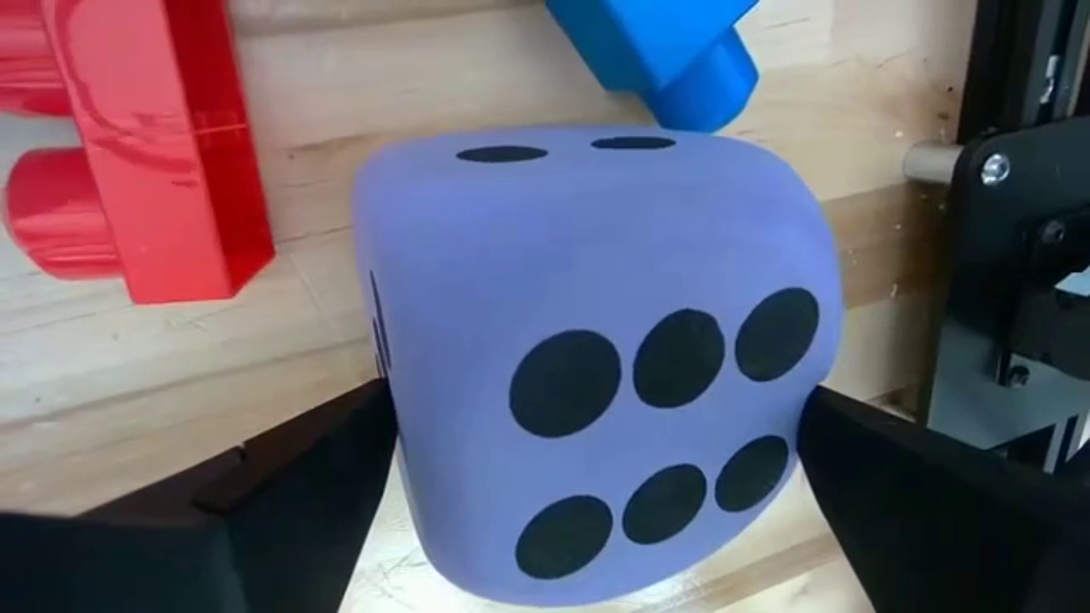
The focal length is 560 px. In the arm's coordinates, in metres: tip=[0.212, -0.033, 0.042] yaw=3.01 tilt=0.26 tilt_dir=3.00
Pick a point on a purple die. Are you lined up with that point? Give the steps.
Purple die: pixel (595, 409)
Where the gripper would land: (599, 402)
Gap right in the image: about -0.009 m
Gap up in the image: about 0.012 m
Image right, in the arm's axes = (cos(yaw), sin(yaw)) = (cos(3.01), sin(3.01)) = (-0.991, 0.131)
Image up, in the arm's axes = (-sin(yaw), cos(yaw)) = (-0.131, -0.991)
Move = gap right * image right + gap up * image up = -0.009 * (-0.991, 0.131) + 0.012 * (-0.131, -0.991) = (0.007, -0.013) m
Goal = tip + move = (0.212, -0.033) + (0.007, -0.013) = (0.219, -0.046) m
Distance to move = sqrt(0.007^2 + (-0.013)^2) = 0.015 m
Lined up (within 0.02 m)? 0.015 < 0.02, so yes
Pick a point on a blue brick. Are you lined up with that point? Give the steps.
Blue brick: pixel (656, 62)
Where the gripper would land: (599, 402)
Gap right in the image: about 0.023 m
Gap up in the image: about 0.064 m
Image right, in the arm's axes = (cos(yaw), sin(yaw)) = (cos(3.01), sin(3.01)) = (-0.991, 0.131)
Image up, in the arm's axes = (-sin(yaw), cos(yaw)) = (-0.131, -0.991)
Move = gap right * image right + gap up * image up = 0.023 * (-0.991, 0.131) + 0.064 * (-0.131, -0.991) = (-0.031, -0.060) m
Goal = tip + move = (0.212, -0.033) + (-0.031, -0.060) = (0.181, -0.093) m
Distance to move = sqrt((-0.031)^2 + (-0.060)^2) = 0.068 m
Lined up (within 0.02 m)? 0.068 >= 0.02, so no
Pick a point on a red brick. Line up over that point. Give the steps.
Red brick: pixel (147, 154)
Where the gripper would land: (599, 402)
Gap right in the image: about -0.077 m
Gap up in the image: about 0.047 m
Image right, in the arm's axes = (cos(yaw), sin(yaw)) = (cos(3.01), sin(3.01)) = (-0.991, 0.131)
Image up, in the arm's axes = (-sin(yaw), cos(yaw)) = (-0.131, -0.991)
Move = gap right * image right + gap up * image up = -0.077 * (-0.991, 0.131) + 0.047 * (-0.131, -0.991) = (0.070, -0.057) m
Goal = tip + move = (0.212, -0.033) + (0.070, -0.057) = (0.282, -0.090) m
Distance to move = sqrt(0.070^2 + (-0.057)^2) = 0.090 m
Lined up before the move (within 0.02 m)? 0.090 >= 0.02, so no
